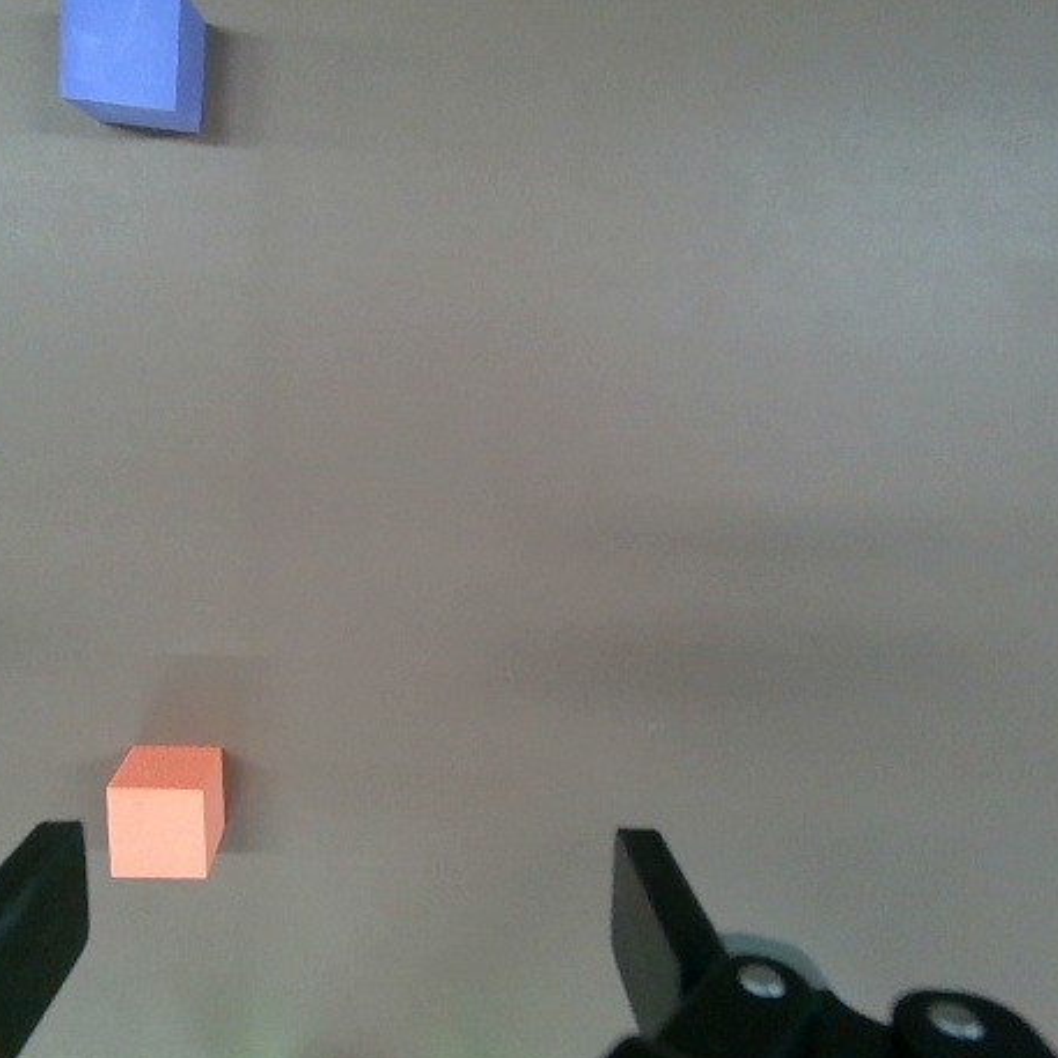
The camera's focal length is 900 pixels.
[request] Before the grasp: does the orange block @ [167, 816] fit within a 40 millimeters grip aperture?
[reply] No
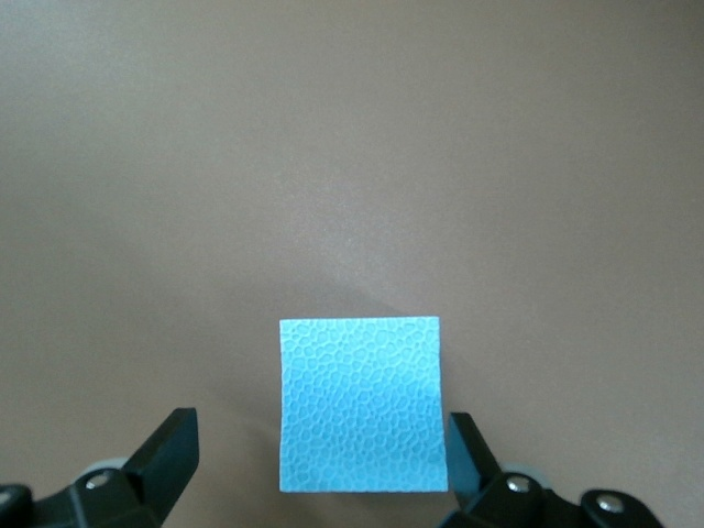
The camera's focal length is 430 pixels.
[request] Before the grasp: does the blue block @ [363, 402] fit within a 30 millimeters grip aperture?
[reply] No
